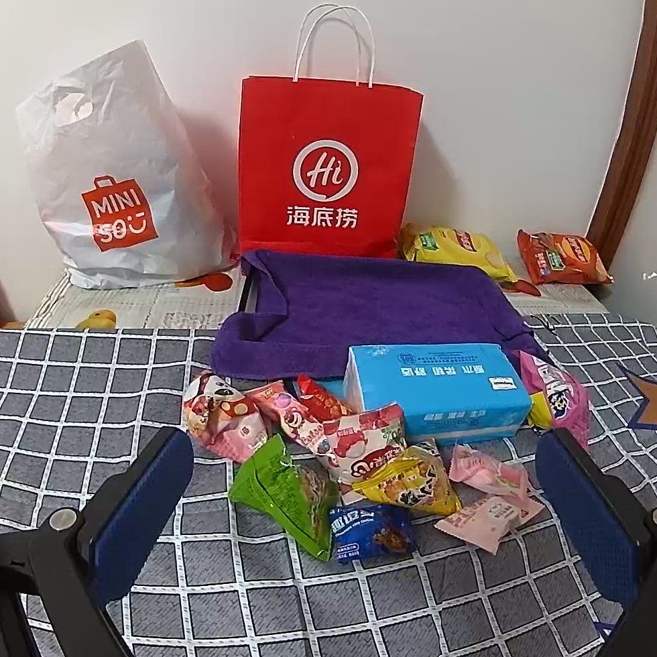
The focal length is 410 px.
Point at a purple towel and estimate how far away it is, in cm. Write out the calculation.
Position in the image: (318, 305)
Edge pixels: (239, 313), (530, 334)
Size in the image = √((530 − 239)² + (334 − 313)²) = 292 px
Actual size ≈ 33.7 cm
Distance from the camera = focal length × actual size / size in the image = 410 × 33.7 / 292 = 47.3 cm
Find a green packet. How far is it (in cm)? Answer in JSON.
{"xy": [270, 484], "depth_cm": 25.7}
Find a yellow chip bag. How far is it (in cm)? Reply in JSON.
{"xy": [423, 245], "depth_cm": 62.1}
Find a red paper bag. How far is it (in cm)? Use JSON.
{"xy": [326, 151], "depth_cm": 49.9}
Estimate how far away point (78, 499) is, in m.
0.246
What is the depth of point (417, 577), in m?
0.246
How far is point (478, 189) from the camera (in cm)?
68.7
